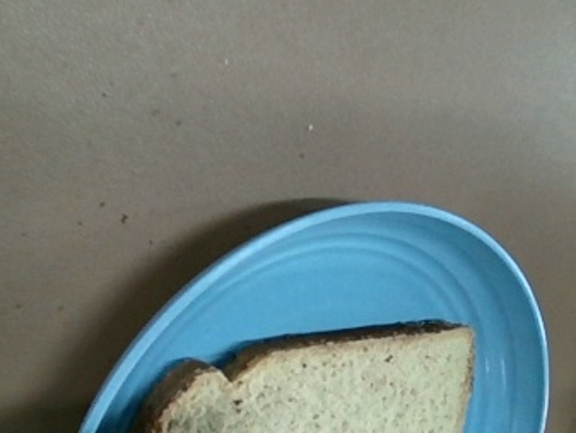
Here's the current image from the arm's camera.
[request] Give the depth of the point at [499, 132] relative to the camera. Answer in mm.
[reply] 268 millimeters
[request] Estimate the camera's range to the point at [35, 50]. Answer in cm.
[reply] 17.3 centimeters
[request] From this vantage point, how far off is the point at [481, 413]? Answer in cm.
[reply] 28.5 centimeters
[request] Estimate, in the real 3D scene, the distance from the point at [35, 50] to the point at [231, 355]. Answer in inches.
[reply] 4.3 inches
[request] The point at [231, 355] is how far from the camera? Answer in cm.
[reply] 21.6 centimeters
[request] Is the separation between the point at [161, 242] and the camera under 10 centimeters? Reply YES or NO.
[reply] NO
